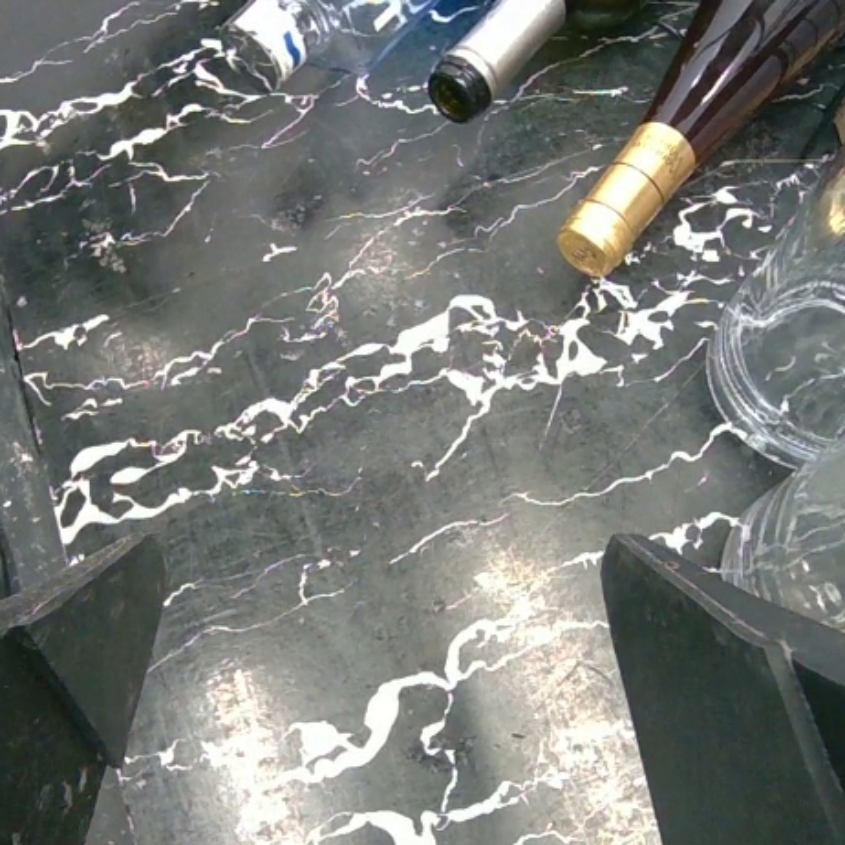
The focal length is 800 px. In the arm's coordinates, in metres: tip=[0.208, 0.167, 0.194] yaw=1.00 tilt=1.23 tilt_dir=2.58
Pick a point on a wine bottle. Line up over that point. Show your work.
Wine bottle: pixel (754, 41)
Going straight down, the gripper lands at: (401, 652)
Gap right in the image ≈ 0.156 m
Gap up in the image ≈ 0.243 m
Image right, in the arm's axes = (cos(yaw), sin(yaw)) = (cos(1.00), sin(1.00)) = (0.540, 0.841)
Image up, in the arm's axes = (-sin(yaw), cos(yaw)) = (-0.841, 0.540)
Move = gap right × image right + gap up × image up = 0.156 × (0.540, 0.841) + 0.243 × (-0.841, 0.540) = (-0.120, 0.262) m
Goal = tip + move = (0.208, 0.167) + (-0.120, 0.262) = (0.088, 0.429) m
Length of the move = √((-0.120)² + 0.262²) = 0.288 m
Lined up before moving (within 0.02 m)? 0.288 ≥ 0.02, so no
